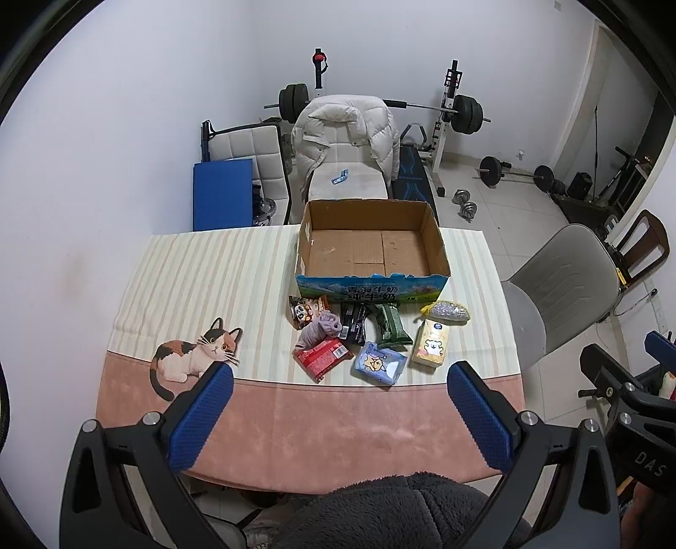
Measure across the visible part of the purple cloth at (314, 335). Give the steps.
Real size ~ 10.8 cm
Edge pixels: (301, 348), (338, 316)
Size in pixels = sqrt((338 - 301)**2 + (348 - 316)**2) = 49 px
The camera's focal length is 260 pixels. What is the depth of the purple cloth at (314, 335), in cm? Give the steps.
Depth = focal length * real size / size in pixels = 260 * 10.8 / 49 = 57.3 cm
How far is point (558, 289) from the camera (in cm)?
77.1
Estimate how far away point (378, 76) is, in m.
1.549
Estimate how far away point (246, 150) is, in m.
1.072
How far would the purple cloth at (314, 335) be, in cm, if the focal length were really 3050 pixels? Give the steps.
Depth = focal length * real size / size in pixels = 3050 * 10.8 / 49 = 672.2 cm
